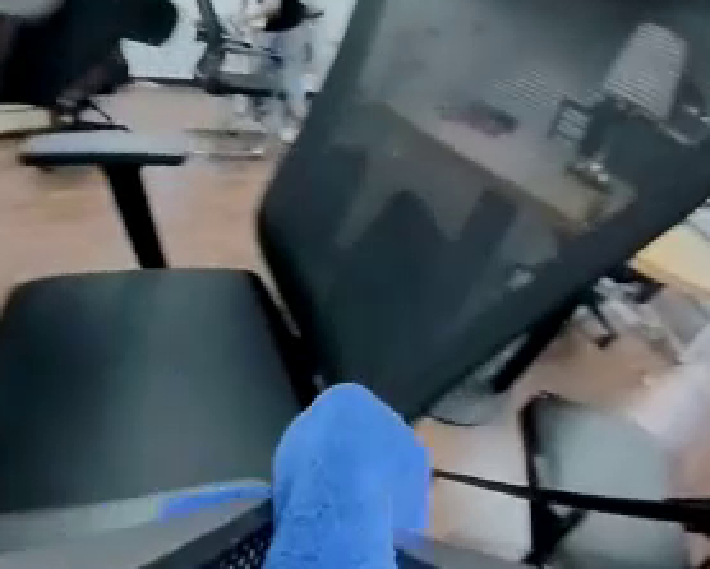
Q1. Give the 3D distance separating the surface at (578, 514) and the surface at (657, 483). Measure in cm. No need to be exact.
A1. About 41 centimeters.

Q2. Is the surface at (578, 514) nearer the camera than the surface at (453, 297), or is it the reverse?
A2. The surface at (453, 297).

Q3. Is the surface at (517, 105) in front of the surface at (657, 483), as seen from the camera? True or false?
A3. True.

Q4. distance camera the surface at (662, 269)
Measure in cm. No need to be exact.
A4. About 57 centimeters.

Q5. For this image, determine the depth of the surface at (637, 549). Measure in cm. No need to be exact.
A5. About 52 centimeters.

